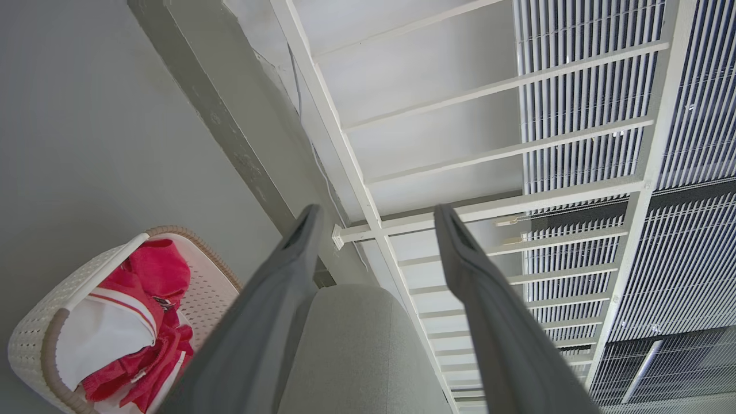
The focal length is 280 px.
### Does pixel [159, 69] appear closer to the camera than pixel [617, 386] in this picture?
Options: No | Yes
Yes

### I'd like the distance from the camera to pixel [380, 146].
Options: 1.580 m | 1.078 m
1.078 m

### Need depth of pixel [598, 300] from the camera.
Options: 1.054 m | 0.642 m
1.054 m

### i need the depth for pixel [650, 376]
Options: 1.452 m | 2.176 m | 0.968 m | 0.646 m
1.452 m

